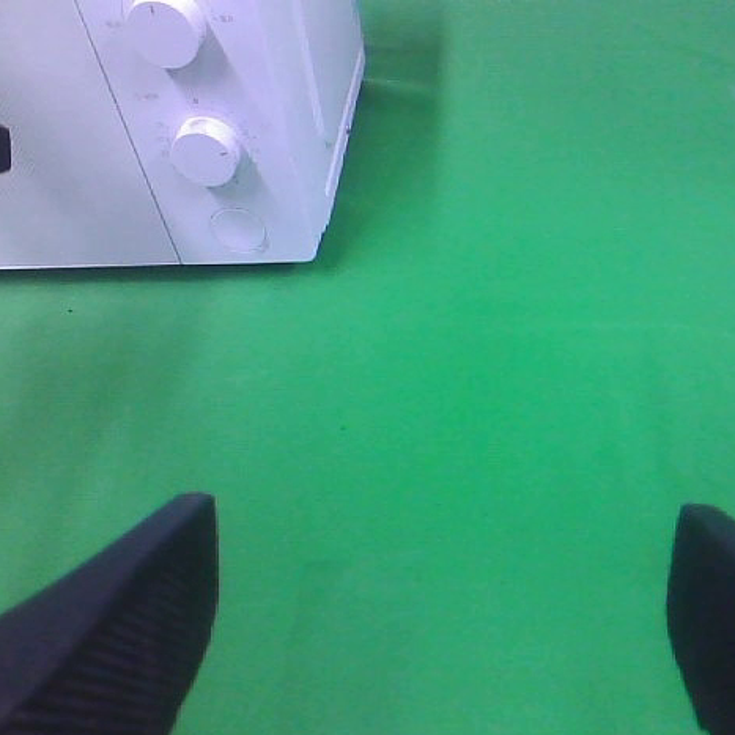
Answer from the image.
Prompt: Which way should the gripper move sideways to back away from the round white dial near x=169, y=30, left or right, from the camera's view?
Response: right

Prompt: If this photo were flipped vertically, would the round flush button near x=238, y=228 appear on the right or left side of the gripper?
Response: left

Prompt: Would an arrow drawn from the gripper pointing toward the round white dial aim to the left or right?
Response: left

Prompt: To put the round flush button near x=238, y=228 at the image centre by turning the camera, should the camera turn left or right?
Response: left

